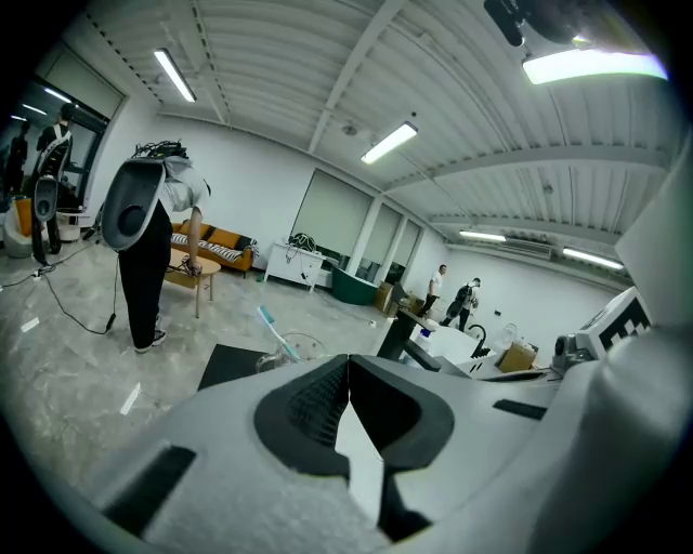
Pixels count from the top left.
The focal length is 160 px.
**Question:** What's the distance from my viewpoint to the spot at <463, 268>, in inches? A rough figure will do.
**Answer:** Close to 177 inches.

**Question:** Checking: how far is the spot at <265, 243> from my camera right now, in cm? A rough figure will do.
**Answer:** That's 321 centimetres.

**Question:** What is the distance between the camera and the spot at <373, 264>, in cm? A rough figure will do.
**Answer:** Close to 439 centimetres.

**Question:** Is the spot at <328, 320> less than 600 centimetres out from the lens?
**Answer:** Yes.

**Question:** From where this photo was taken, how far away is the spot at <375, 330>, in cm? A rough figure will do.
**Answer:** Roughly 260 centimetres.

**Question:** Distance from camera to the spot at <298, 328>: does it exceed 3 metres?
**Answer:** No.

